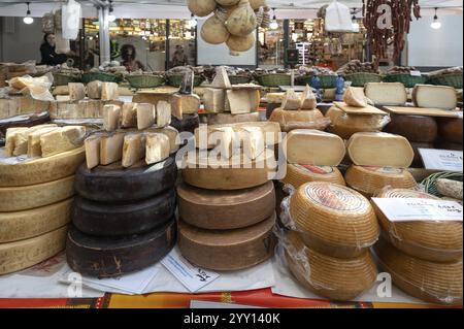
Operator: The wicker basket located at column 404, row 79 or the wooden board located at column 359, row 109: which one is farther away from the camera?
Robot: The wicker basket.
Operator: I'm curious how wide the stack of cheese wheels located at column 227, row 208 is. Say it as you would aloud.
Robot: One foot.
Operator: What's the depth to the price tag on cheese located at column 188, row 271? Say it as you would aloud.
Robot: Five feet.
